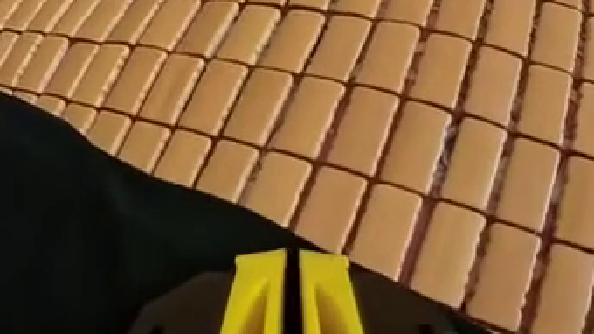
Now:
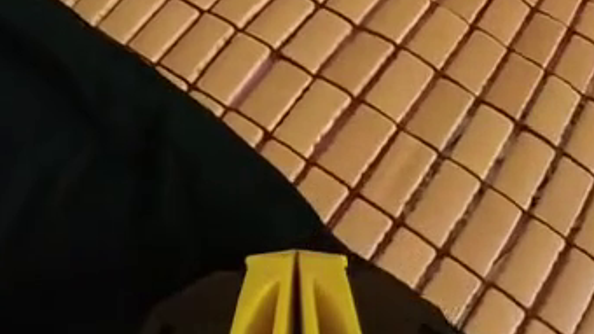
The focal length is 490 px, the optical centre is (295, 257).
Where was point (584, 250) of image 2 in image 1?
[372, 87]
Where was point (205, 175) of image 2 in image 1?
[8, 144]
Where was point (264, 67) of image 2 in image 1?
[64, 54]
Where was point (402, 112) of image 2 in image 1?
[172, 41]
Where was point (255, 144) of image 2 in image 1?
[59, 113]
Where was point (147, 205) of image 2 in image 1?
out of view
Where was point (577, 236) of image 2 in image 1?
[360, 77]
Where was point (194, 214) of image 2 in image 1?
[3, 176]
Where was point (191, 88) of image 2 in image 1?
[13, 92]
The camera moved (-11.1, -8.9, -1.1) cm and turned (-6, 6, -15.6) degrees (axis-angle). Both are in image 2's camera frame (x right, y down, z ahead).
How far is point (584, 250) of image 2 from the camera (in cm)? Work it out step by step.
Match in image 1: (372, 87)
Lens distortion: too large to triangulate
Depth by eye ≈ 22.5 cm
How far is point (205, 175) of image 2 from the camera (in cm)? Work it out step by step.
Match in image 1: (8, 144)
Lens distortion: too large to triangulate
Depth by eye ≈ 21.9 cm
